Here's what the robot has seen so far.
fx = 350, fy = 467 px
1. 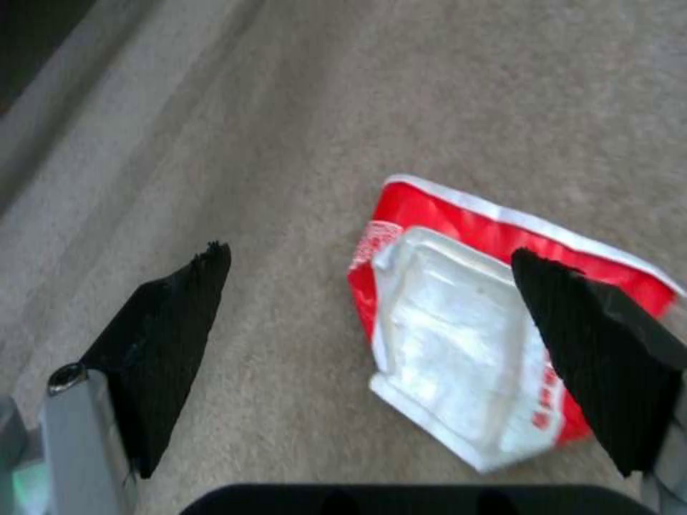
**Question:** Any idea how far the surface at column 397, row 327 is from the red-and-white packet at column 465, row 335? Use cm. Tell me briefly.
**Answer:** Just about 3.6 centimeters.

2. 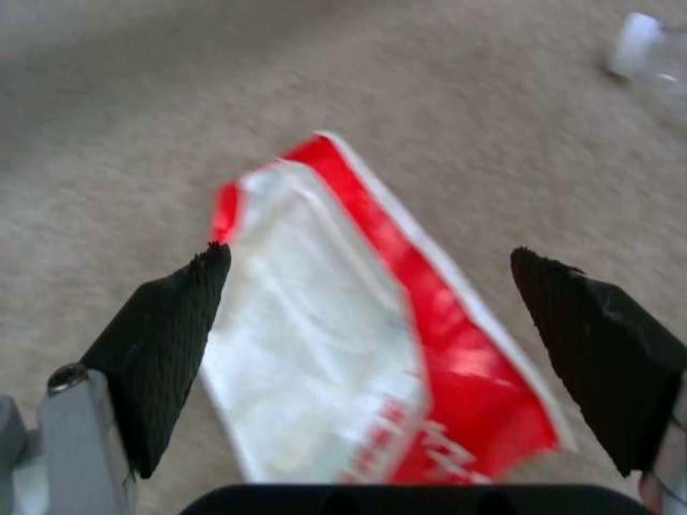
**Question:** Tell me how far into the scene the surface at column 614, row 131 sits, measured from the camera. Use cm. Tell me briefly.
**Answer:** 24.7 centimeters from the camera.

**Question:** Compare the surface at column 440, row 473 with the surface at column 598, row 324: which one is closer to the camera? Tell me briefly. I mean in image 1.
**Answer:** The surface at column 598, row 324 is nearer.

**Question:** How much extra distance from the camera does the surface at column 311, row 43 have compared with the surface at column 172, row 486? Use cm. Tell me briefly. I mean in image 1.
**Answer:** Close to 12.7 centimeters.

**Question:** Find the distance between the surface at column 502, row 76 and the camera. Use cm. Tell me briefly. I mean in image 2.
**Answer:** Its depth is about 26.4 centimeters.

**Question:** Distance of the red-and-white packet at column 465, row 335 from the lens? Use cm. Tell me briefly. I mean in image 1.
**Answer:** It's about 17.7 centimeters away.

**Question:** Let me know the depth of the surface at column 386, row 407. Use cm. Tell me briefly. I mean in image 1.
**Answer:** Maybe 20.8 centimeters.

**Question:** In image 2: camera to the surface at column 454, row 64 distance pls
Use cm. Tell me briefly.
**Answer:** Somewhere near 26.6 centimeters.

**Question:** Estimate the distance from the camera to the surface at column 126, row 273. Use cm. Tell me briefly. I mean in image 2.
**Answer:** Maybe 17.2 centimeters.

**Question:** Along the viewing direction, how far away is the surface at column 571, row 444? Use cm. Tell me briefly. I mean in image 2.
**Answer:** 15.2 centimeters.

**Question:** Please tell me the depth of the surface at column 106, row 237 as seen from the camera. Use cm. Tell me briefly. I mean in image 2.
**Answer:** Looks like 18.0 centimeters.

